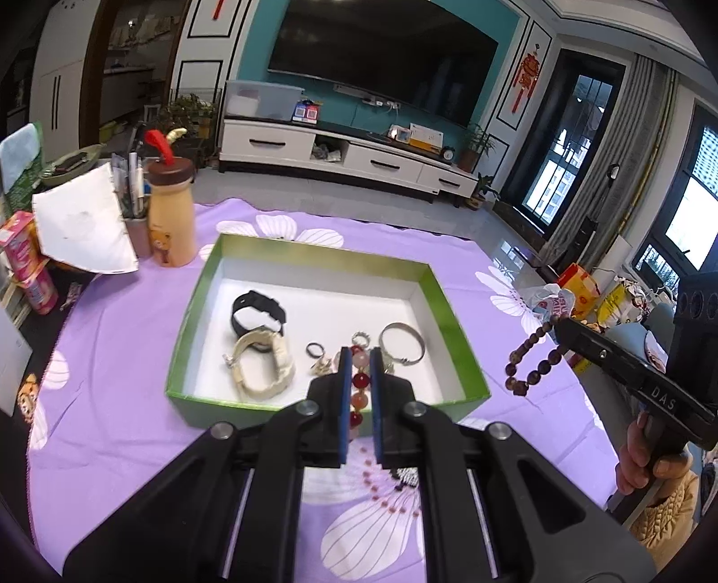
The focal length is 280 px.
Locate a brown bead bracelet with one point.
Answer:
(544, 369)

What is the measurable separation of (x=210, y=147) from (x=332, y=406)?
201.1 cm

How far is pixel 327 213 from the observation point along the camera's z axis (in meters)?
1.549

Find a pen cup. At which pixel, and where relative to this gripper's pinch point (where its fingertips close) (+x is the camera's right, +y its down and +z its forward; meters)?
[137,224], offset (-0.299, -0.116, 0.147)

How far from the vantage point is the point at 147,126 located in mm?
1602

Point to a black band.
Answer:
(260,305)

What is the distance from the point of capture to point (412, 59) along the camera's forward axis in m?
1.530

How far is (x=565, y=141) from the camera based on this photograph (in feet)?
6.830

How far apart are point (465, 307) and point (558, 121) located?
313.5 centimetres

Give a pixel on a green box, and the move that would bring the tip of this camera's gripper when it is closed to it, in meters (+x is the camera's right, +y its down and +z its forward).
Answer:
[216,404], offset (-0.097, 0.047, 0.026)

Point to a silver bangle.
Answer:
(400, 343)

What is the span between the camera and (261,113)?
4.635 feet

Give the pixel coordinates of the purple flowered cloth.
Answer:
(112, 359)

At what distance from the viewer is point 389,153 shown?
180.4cm

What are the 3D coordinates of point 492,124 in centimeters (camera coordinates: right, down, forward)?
(126.0, -151.2, 205.4)

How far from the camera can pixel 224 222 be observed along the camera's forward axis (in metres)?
0.432

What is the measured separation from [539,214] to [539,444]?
9.914 feet

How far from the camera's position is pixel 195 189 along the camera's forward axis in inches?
53.16

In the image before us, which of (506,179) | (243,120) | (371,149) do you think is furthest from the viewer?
(506,179)

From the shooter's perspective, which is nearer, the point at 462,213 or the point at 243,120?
the point at 243,120

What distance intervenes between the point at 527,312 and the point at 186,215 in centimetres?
63.9

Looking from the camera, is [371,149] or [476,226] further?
[476,226]

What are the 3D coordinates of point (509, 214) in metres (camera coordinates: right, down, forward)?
(1.648, -0.769, 2.636)
